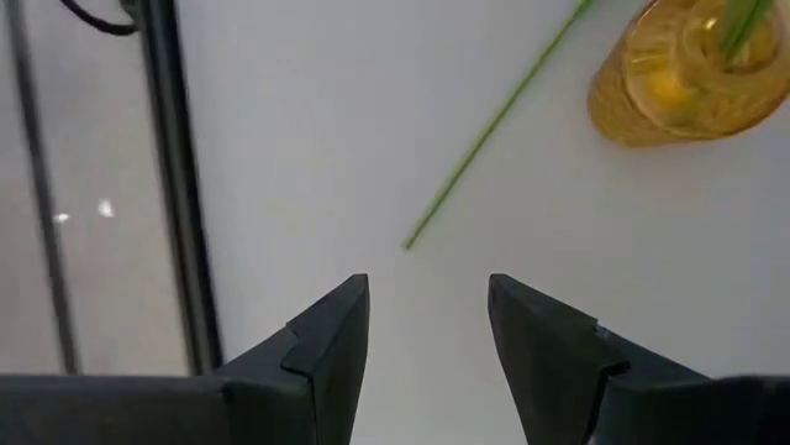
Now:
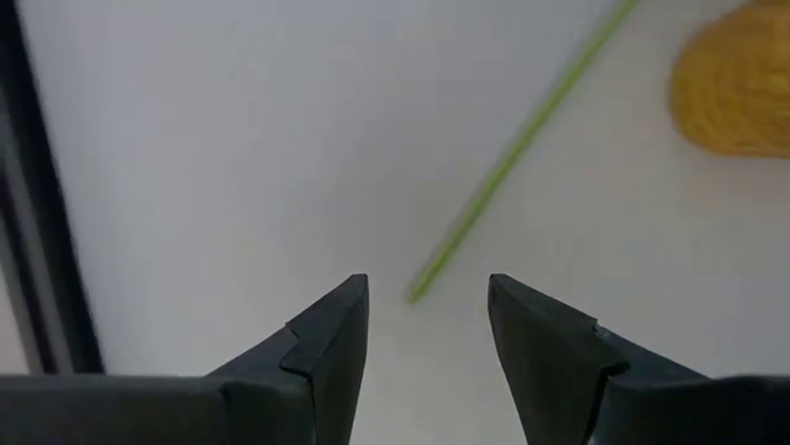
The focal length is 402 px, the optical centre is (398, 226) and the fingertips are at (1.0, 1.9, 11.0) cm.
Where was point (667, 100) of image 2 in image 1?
[587, 111]
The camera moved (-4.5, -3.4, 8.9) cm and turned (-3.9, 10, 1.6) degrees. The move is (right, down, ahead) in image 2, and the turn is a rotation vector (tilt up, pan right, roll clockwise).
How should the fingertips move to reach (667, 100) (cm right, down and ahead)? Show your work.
In image 1: (587, 111)
Lens distortion: small
With the camera's turn undone = (587, 111) rotated by (3.9, -10, -1.6) degrees = (507, 85)
Disparity in x = 507 − 667 = -160 px
Pixels from centre = 507 − 398 = 109 px
Depth = (focal length × move right − pixels from centre × move ahead) ÷ disparity = (402 × (-4.5) − 109 × 8.9) ÷ (-160) = (-1809 − 970.1) ÷ (-160) = -2779.1 ÷ (-160) = 17.4 cm
Right of the camera ≈ 11.8 cm
Down from the camera ≈ -5.5 cm
Offset = (right, down, depth) − fingertips = (11.8, -5.5, 17.4) − (1.0, 1.9, 11.0) = (10.8, -7.4, 6.4) cm
Is that point where the fingertips would close? no
